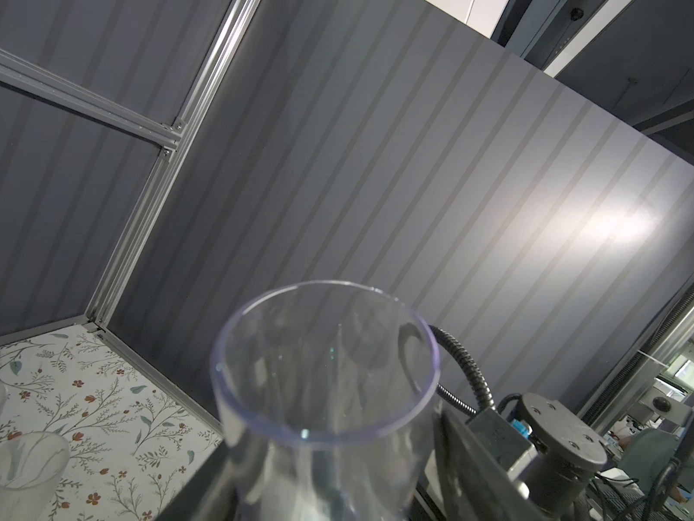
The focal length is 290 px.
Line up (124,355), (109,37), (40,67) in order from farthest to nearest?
1. (124,355)
2. (109,37)
3. (40,67)

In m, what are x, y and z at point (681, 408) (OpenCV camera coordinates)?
(0.568, 0.235, 0.495)

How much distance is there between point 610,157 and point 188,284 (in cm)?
90.8

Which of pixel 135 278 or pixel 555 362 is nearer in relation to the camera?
pixel 555 362

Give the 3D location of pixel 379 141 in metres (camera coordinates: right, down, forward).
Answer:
(0.067, -0.228, 0.597)

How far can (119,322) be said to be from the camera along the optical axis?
741 mm

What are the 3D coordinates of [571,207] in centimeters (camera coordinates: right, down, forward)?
(42.6, -9.4, 55.3)

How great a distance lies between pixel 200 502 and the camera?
6.1 cm

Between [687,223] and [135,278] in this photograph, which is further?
[135,278]

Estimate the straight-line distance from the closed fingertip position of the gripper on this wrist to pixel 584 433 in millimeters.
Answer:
257

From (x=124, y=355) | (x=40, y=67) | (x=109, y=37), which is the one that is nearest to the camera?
(x=40, y=67)

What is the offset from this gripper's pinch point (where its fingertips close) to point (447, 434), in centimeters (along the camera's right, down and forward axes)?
(2.8, -0.7, -1.4)

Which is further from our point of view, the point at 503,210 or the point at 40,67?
the point at 503,210

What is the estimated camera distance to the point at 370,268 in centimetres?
62.2

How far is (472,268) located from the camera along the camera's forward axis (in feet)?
1.94

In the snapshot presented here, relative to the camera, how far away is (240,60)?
632mm

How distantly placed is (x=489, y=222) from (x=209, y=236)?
60.9 cm

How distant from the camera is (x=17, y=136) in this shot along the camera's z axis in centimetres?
42.4

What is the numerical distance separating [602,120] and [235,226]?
0.75 meters

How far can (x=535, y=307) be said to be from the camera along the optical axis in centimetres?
57.9

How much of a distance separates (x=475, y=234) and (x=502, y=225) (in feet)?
0.17

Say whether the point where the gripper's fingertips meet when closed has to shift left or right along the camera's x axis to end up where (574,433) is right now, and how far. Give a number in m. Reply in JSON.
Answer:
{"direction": "right", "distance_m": 0.179}

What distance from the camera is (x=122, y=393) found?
1.927ft

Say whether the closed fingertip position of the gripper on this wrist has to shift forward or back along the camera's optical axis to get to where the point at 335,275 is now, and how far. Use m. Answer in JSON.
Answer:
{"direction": "forward", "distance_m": 0.542}

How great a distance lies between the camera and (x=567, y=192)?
0.55 m

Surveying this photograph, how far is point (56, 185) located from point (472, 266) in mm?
774

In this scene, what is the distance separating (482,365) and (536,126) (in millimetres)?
447
